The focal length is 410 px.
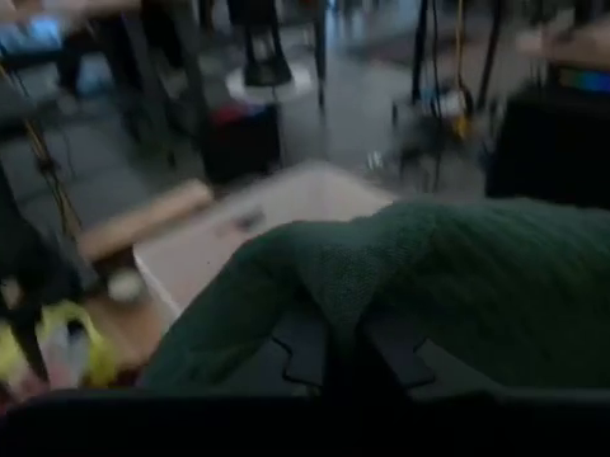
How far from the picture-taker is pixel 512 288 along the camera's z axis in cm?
12.3

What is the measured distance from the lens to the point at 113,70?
2.436 metres

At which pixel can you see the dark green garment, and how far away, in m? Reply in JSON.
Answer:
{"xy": [348, 298], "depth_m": 0.092}

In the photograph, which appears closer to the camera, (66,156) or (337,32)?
(66,156)

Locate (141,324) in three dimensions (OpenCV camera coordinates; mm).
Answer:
(-269, 158, 665)

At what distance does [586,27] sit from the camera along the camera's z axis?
187.7 centimetres

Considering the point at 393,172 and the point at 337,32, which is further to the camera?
the point at 337,32

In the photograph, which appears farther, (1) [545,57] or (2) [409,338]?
(1) [545,57]

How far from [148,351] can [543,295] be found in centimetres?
61.1

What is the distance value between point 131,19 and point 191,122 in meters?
0.595

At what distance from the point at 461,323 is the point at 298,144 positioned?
259.3 cm

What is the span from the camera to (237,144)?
7.137 feet

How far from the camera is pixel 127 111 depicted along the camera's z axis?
2473 mm

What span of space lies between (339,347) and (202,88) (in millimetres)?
2371

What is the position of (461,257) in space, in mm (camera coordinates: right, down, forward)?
(45, 8, 119)

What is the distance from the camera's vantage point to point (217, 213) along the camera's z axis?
507 mm

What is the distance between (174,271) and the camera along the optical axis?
1.612 feet

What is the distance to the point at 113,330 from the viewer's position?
65.5 centimetres
